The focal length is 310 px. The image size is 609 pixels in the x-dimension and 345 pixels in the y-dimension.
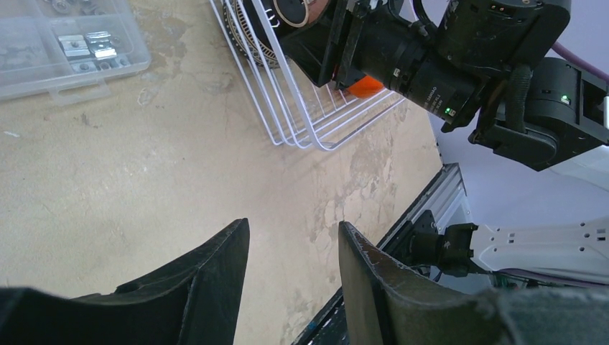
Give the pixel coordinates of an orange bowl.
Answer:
(366,86)

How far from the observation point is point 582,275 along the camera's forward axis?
0.40m

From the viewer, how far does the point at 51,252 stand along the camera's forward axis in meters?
0.27

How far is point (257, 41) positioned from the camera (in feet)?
1.11

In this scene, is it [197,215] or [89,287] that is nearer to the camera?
[89,287]

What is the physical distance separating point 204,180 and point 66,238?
0.14 m

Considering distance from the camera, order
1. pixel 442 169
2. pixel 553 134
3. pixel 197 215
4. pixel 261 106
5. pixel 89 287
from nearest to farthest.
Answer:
pixel 553 134
pixel 89 287
pixel 197 215
pixel 261 106
pixel 442 169

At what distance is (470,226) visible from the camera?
1.779 feet

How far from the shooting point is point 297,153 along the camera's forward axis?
46.6cm

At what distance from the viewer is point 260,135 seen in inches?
16.70

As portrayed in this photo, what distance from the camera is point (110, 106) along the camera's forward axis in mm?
309

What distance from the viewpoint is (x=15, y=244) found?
0.26 meters

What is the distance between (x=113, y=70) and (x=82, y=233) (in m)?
0.15

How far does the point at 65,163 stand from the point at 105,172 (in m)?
0.03

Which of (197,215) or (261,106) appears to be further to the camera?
(261,106)

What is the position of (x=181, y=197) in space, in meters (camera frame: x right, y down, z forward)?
(-0.144, 0.027, 0.349)

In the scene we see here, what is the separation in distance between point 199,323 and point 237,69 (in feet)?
1.24

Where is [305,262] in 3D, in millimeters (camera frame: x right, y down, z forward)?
(-5, 133, 464)
